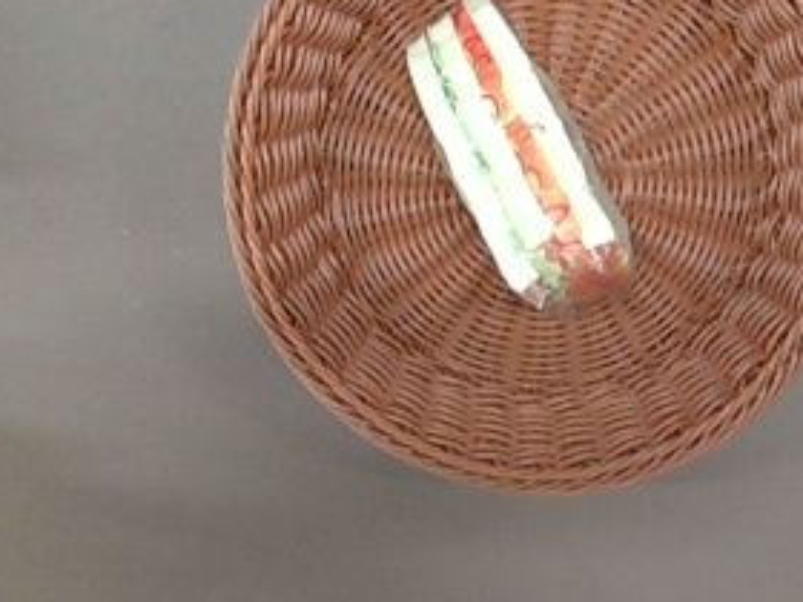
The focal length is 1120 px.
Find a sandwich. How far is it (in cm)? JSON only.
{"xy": [517, 153], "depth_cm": 45.4}
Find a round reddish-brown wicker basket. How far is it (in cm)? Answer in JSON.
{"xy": [721, 290], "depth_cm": 55.2}
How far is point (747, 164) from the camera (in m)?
0.53
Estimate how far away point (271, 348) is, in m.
0.59
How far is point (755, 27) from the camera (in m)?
0.50
